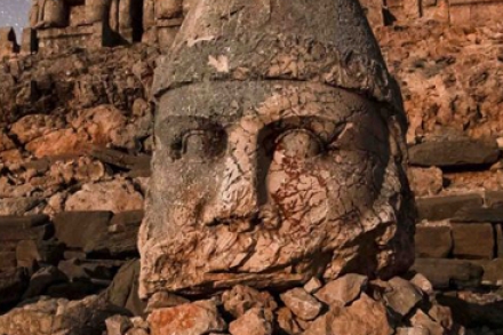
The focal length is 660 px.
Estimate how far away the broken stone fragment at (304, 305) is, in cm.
341.2
